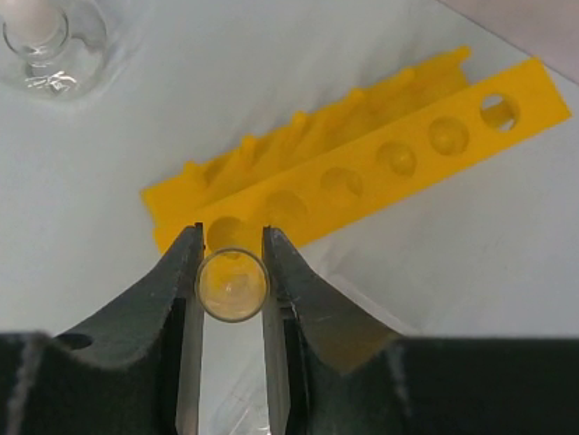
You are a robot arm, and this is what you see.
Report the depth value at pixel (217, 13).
Close to 38.1 centimeters.

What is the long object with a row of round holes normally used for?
Holding test tubes upright

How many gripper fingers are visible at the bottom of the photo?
Two

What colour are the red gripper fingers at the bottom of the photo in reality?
Black

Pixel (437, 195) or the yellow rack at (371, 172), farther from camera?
Pixel (437, 195) is further.

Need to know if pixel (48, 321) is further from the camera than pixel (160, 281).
Yes

